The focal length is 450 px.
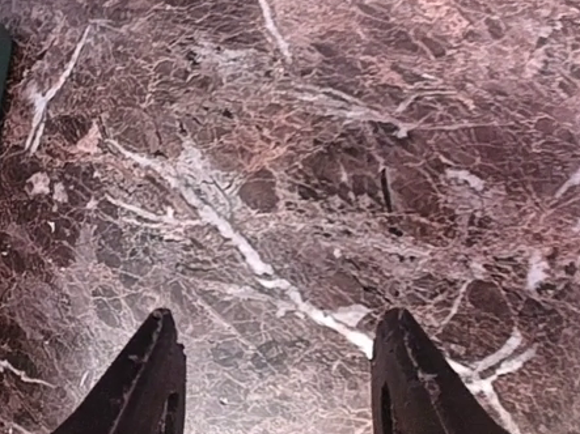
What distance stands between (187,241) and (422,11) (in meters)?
0.138

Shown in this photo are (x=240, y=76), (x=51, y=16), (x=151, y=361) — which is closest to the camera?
(x=151, y=361)

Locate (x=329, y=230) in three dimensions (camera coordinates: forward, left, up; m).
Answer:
(0.171, -0.015, -0.005)

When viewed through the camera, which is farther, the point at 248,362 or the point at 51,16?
the point at 51,16

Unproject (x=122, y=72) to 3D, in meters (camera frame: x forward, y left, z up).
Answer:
(0.190, 0.078, 0.066)

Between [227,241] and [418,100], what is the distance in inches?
3.72

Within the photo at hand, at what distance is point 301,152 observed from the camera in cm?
17.5

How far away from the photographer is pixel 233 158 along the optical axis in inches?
7.04

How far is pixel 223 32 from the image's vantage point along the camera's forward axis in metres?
0.184

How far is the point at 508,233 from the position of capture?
0.524ft

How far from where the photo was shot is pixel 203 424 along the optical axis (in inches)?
6.83

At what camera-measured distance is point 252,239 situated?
0.576ft

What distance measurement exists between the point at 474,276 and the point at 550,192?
4.6 cm

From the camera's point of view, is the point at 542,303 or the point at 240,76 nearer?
the point at 542,303

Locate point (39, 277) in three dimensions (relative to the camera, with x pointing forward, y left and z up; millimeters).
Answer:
(190, 119, -31)

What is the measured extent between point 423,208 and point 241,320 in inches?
3.26

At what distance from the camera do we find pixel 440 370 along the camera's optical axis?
0.061 m

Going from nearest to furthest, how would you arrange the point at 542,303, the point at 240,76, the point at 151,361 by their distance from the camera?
the point at 151,361
the point at 542,303
the point at 240,76

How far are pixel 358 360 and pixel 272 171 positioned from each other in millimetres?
81

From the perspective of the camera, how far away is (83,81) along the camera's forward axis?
194 mm

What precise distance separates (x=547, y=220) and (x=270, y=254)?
4.37 inches

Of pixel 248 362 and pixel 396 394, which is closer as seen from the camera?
pixel 396 394

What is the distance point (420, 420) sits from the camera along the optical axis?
0.207ft
